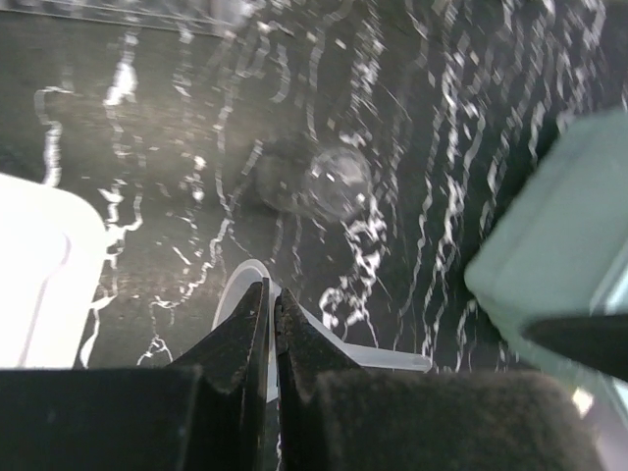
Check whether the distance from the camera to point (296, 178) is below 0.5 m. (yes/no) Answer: Yes
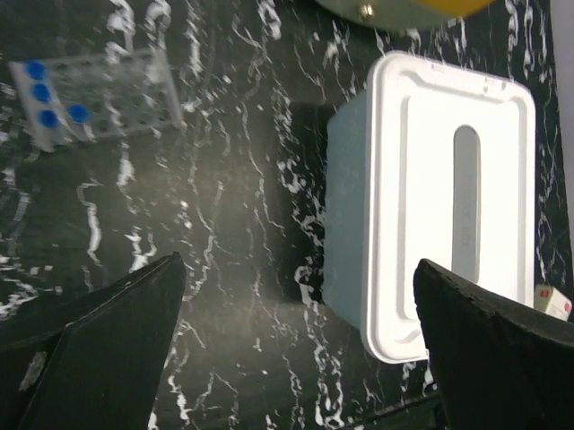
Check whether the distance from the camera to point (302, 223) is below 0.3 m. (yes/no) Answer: No
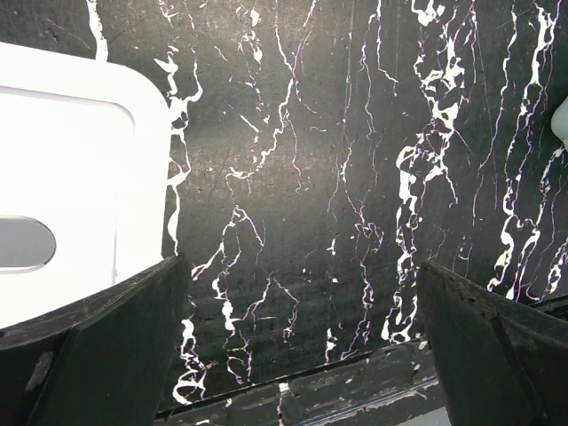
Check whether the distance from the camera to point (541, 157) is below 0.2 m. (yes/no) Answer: No
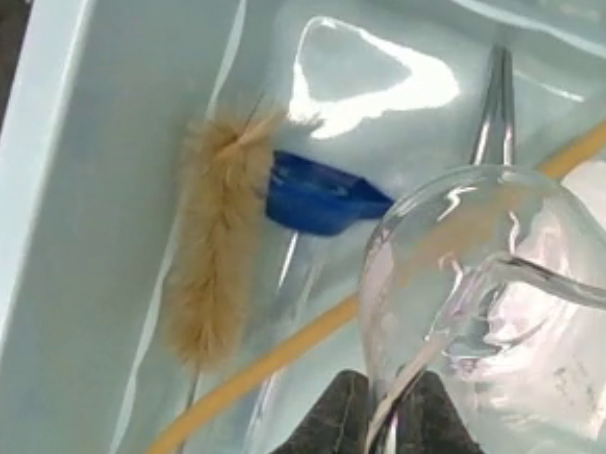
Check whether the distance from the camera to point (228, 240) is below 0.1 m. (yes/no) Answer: No
